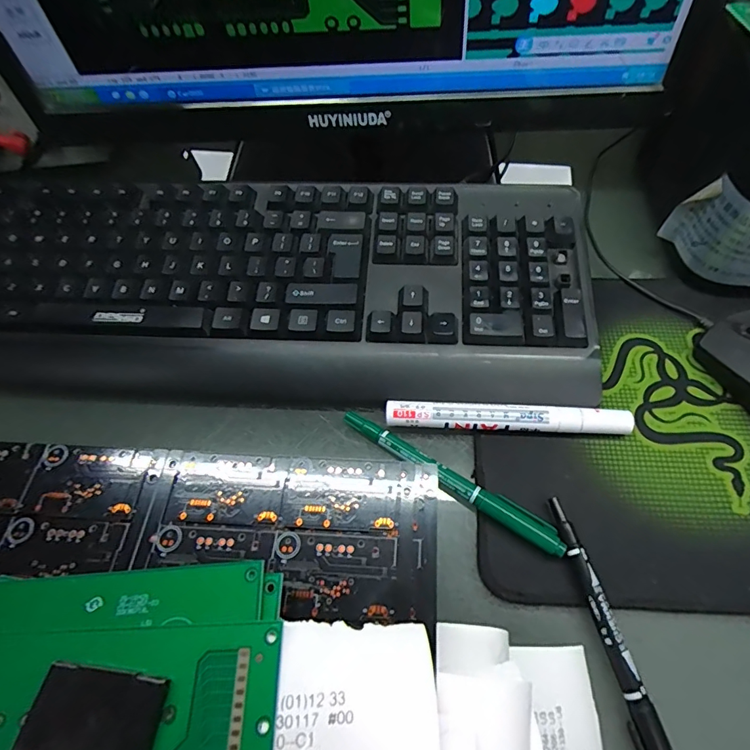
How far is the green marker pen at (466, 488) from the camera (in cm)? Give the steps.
Opposite edges: (344, 416), (567, 549)
Physical size across the line of sight ~ 14.7 cm
Size in the image = sqrt((567 - 344)**2 + (549 - 416)**2) = 260 px
Focal length ~ 440 px
Distance = focal length * physical size / size in the image = 440 * 14.7 / 260 = 24.9 cm
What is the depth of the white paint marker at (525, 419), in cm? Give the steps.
Opposite edges: (384, 414), (634, 422)
Physical size across the line of sight ~ 14.9 cm
Size in the image = sqrt((634 - 384)**2 + (422 - 414)**2) = 250 px
Distance = focal length * physical size / size in the image = 440 * 14.9 / 250 = 26.2 cm
